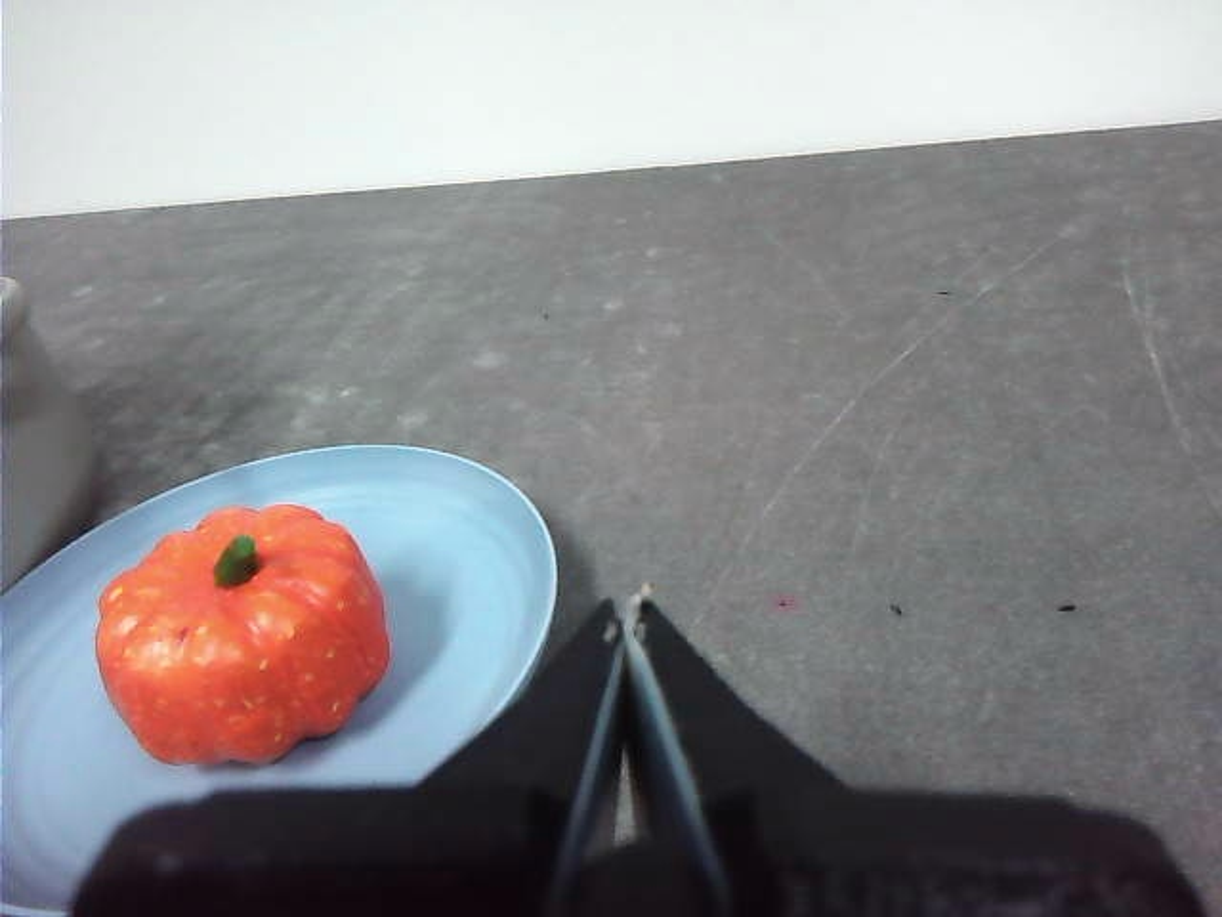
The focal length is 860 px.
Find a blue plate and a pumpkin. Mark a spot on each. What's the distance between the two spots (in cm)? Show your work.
Blue plate: pixel (468, 553), depth ≈ 33.0 cm
Pumpkin: pixel (243, 633), depth ≈ 23.7 cm
Difference in the image plane ≈ 4.6 cm
Depth difference = 33.0 - 23.7 = 9.3 cm
Total distance = √(difference in the image plane² + depth difference²) = √(4.6² + 9.3²) = 10.4 cm
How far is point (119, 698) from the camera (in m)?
0.237
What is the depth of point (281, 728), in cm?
24.6
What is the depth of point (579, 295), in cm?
53.6
